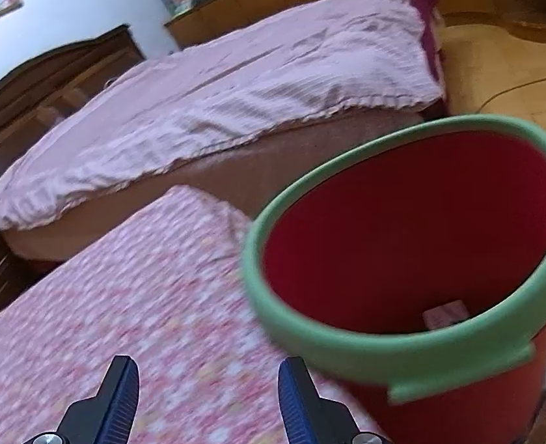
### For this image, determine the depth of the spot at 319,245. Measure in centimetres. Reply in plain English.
The distance from the camera to the spot at 319,245 is 36.3 centimetres.

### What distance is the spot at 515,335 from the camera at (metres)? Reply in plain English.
The z-distance from the camera to the spot at 515,335 is 0.164 metres.

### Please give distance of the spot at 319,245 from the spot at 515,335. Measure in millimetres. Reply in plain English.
Between the spot at 319,245 and the spot at 515,335, the distance is 216 millimetres.

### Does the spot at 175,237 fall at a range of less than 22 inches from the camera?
yep

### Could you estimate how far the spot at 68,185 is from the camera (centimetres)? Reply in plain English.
The spot at 68,185 has a depth from the camera of 129.1 centimetres.

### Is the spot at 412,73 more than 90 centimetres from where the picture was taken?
nope

